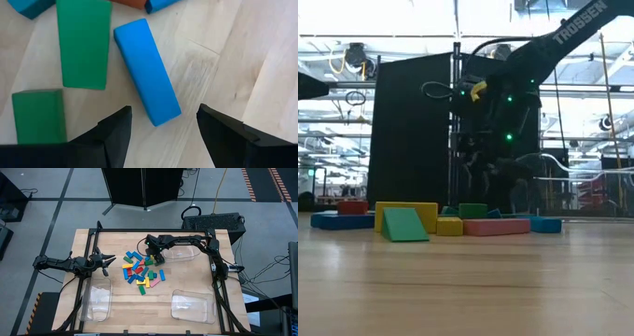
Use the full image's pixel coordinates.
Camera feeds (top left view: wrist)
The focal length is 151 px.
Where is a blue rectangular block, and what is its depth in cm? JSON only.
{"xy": [146, 70], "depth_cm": 10.7}
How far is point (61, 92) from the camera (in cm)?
10.7
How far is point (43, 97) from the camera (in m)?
0.094
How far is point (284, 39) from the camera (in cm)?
14.7
